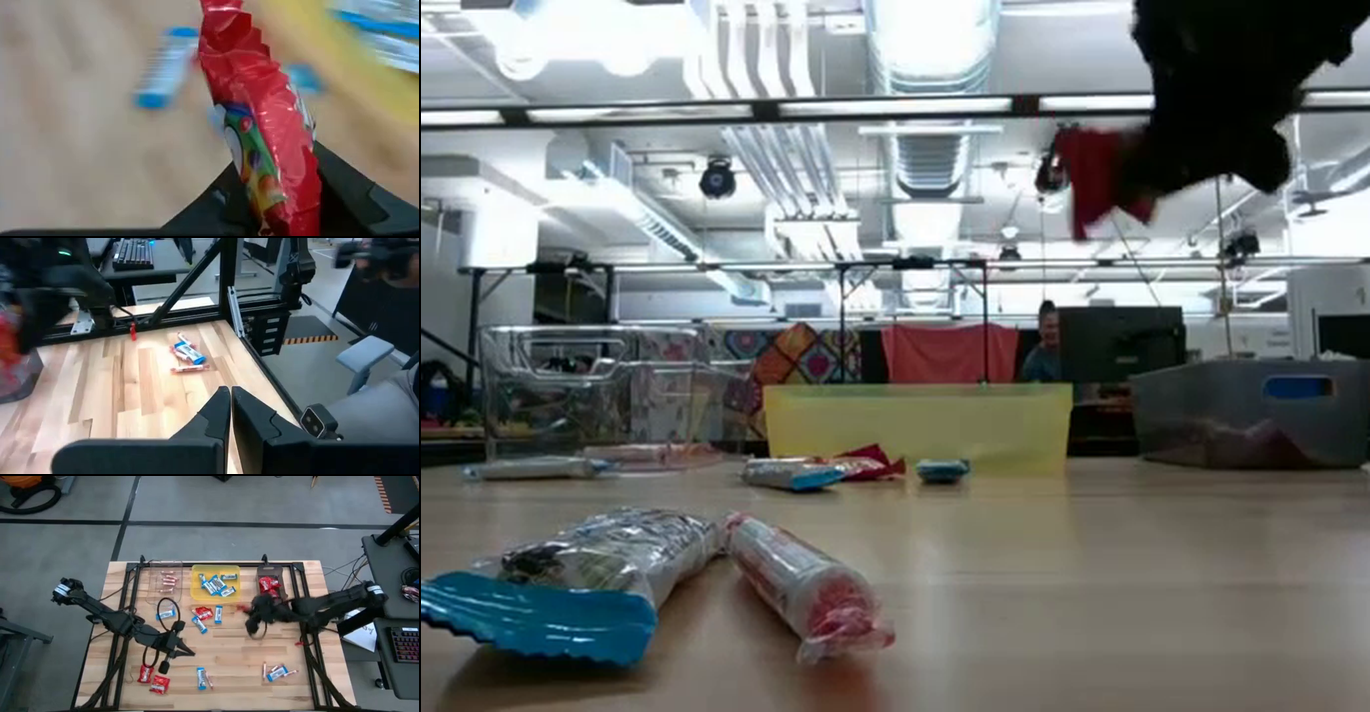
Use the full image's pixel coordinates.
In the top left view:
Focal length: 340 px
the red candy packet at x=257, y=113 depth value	7.4 cm
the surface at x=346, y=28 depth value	32.2 cm
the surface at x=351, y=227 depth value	6.1 cm
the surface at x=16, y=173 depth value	34.8 cm
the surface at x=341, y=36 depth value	32.0 cm
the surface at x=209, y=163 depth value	30.2 cm
